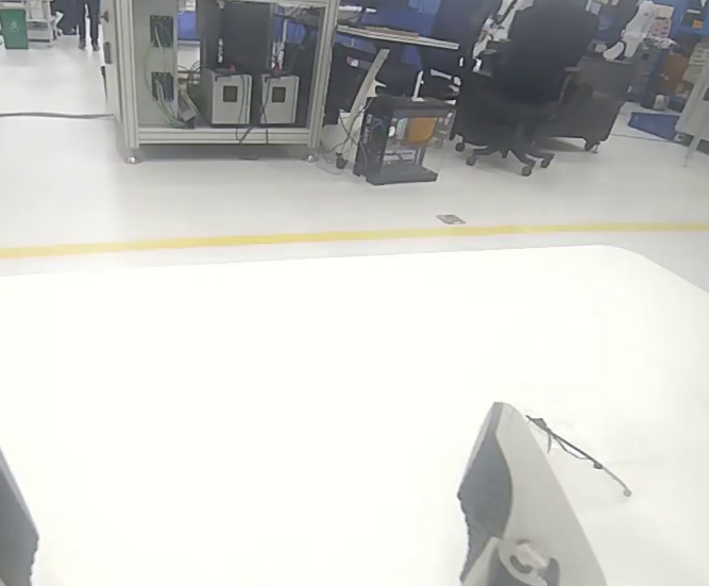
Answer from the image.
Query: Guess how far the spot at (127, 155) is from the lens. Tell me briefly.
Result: The spot at (127, 155) appears at a camera distance of 3172 mm.
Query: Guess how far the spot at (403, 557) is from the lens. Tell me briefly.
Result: The spot at (403, 557) appears at a camera distance of 325 mm.
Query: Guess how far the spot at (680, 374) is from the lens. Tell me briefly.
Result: The spot at (680, 374) appears at a camera distance of 615 mm.
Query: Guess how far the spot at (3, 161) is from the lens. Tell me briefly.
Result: The spot at (3, 161) appears at a camera distance of 2812 mm.
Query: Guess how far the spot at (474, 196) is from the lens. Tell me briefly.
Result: The spot at (474, 196) appears at a camera distance of 3528 mm.
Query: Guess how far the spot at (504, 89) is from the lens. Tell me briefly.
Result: The spot at (504, 89) appears at a camera distance of 4228 mm.
